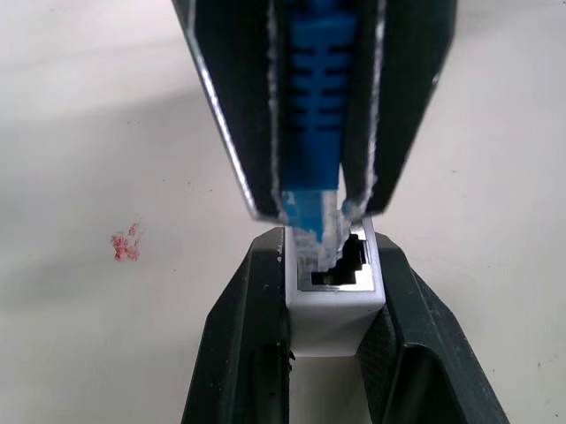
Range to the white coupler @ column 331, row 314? Depth: 6.6 cm.
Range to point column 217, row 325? Depth: 6.2 cm.
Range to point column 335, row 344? Depth: 7.6 cm.
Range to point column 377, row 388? Depth: 6.8 cm.
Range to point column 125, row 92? Depth: 13.8 cm.
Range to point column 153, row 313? Depth: 9.4 cm.
